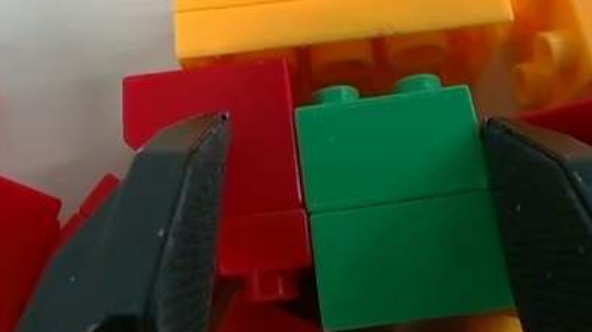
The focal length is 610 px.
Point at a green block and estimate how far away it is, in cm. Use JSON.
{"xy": [419, 259], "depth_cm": 9.4}
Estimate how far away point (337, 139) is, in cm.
10.3
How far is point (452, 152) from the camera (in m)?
0.101
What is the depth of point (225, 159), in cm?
10.2
